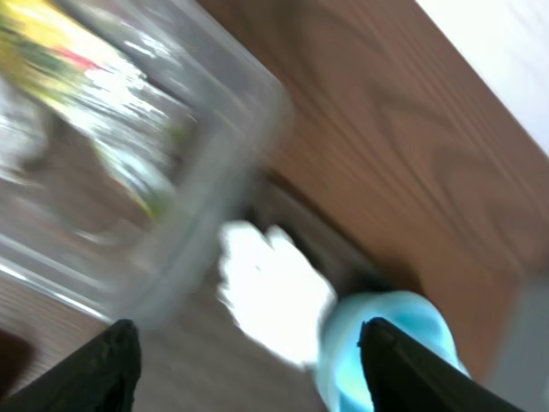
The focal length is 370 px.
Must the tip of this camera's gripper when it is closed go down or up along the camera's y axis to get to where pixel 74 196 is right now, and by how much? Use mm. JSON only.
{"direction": "up", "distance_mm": 40}

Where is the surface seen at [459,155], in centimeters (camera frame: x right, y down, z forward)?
(17.7, -4.9, 37.0)

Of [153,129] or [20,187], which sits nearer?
[20,187]

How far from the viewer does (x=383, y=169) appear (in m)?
0.330

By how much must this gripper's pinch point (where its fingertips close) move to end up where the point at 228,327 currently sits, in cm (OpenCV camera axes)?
(-2.6, 5.5, 17.4)

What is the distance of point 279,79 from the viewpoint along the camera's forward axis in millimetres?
279

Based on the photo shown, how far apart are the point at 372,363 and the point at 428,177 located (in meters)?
0.298

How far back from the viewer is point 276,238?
0.270m

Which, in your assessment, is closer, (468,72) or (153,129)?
(153,129)

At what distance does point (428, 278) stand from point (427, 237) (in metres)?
0.039

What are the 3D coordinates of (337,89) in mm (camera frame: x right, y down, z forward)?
(50, -94, 304)

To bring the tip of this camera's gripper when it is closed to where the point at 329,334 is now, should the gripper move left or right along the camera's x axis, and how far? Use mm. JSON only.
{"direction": "right", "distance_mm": 49}

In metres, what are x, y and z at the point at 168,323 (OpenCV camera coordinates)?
(-0.073, 0.080, 0.249)

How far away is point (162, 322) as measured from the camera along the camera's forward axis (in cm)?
24.7

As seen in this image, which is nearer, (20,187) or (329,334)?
(20,187)

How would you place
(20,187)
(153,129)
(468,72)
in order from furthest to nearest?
(468,72) > (153,129) > (20,187)

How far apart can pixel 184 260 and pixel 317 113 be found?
0.498 ft

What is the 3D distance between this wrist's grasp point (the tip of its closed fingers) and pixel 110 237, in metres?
0.167

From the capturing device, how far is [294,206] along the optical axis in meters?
0.288

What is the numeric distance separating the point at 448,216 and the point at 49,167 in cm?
34.1

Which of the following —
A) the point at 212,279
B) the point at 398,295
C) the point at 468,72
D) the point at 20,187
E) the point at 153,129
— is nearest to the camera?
the point at 20,187

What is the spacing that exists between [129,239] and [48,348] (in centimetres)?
8.1

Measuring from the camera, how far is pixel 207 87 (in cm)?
25.4

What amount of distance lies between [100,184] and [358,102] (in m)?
0.212

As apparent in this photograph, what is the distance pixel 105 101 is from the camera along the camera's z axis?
0.225m

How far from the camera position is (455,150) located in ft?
1.209

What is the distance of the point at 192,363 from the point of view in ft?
0.847
